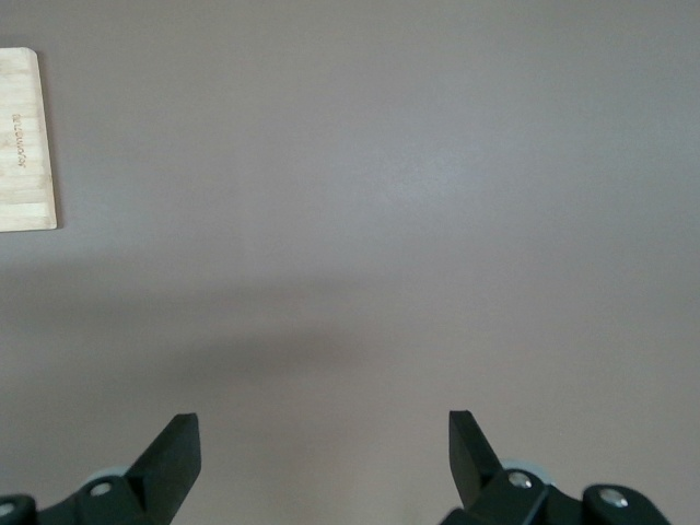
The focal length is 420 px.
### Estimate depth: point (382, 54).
56.6 centimeters

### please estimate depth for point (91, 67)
57.1 centimeters

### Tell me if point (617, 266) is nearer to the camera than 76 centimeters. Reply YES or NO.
YES

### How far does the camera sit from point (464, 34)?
56.2 centimeters

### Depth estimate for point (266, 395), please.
61.5 centimeters

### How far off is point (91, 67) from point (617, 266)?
77.8 centimeters

